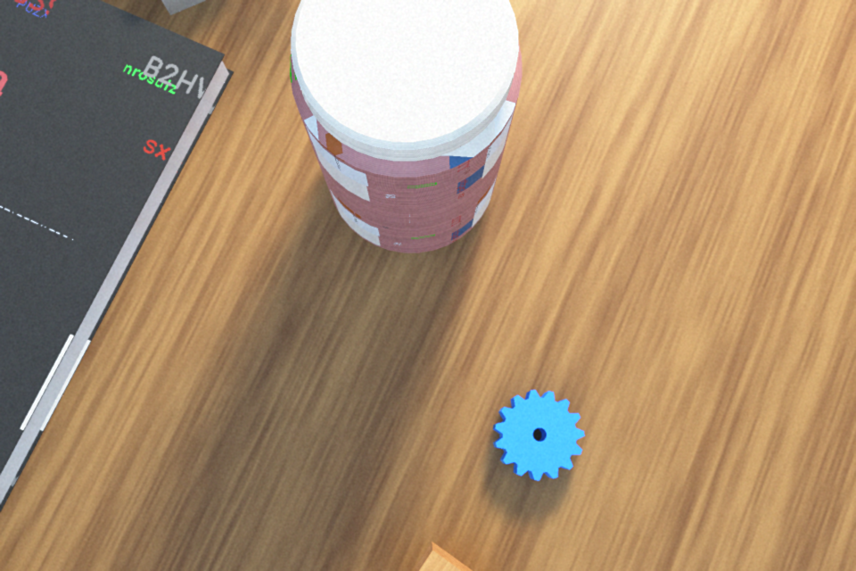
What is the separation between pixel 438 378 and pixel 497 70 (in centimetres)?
16.8

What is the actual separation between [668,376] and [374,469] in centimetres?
14.4

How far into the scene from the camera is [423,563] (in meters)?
0.349

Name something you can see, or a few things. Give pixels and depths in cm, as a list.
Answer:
- jar (407, 111): 26.8 cm

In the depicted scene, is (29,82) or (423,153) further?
(29,82)

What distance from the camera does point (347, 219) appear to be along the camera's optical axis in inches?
15.28

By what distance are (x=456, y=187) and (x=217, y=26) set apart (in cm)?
19.0

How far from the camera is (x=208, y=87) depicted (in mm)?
404

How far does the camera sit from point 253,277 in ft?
1.319

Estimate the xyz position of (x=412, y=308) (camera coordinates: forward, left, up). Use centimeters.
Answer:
(40.0, 0.7, -1.1)

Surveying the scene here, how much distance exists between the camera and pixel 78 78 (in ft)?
1.310

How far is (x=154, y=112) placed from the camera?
1.300 feet

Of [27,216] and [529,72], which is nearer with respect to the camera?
[27,216]

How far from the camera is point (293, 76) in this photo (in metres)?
0.290

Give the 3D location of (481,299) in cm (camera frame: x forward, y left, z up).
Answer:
(40.0, -2.5, -0.7)

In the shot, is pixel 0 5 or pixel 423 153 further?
pixel 0 5

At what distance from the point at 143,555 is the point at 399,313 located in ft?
0.523

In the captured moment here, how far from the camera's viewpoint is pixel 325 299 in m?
0.400
